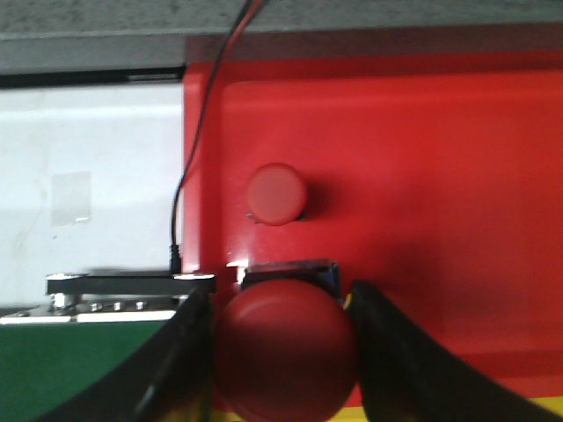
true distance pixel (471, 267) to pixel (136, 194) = 26.0 centimetres
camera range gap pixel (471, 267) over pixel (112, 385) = 25.2 centimetres
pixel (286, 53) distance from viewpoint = 28.3 centimetres
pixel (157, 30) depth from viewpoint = 25.4 centimetres
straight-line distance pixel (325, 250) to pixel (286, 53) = 14.4 centimetres
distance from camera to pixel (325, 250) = 32.8 centimetres
